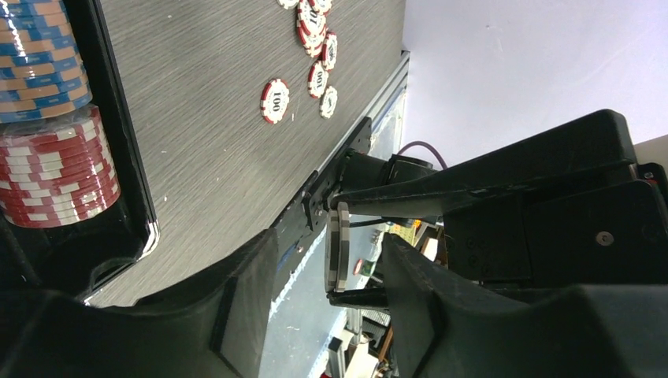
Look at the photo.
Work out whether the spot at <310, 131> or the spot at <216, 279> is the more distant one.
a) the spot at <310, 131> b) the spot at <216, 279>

a)

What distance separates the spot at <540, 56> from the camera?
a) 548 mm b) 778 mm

a)

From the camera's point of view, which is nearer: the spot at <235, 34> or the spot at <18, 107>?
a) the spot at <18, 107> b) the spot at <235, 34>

a)

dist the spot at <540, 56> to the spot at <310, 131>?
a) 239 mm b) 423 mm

b)

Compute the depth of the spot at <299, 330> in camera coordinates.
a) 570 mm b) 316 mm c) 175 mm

a)

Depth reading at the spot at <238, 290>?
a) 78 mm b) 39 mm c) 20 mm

a)

